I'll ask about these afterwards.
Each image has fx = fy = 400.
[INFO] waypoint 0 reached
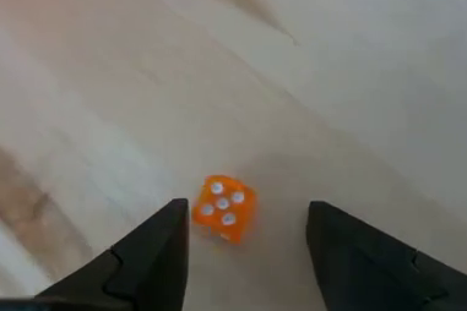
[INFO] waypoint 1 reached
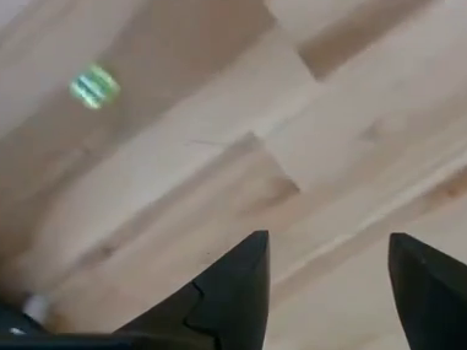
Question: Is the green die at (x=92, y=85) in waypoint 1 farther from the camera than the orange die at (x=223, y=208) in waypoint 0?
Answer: yep

